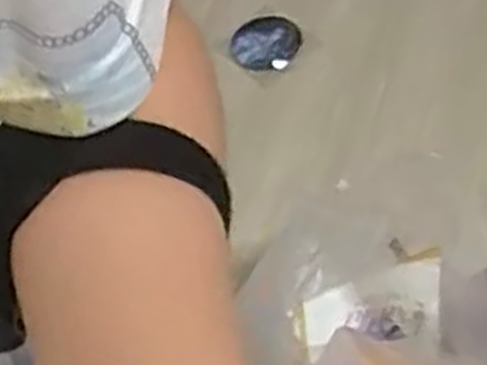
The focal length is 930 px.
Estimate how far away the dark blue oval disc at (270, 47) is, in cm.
75.3
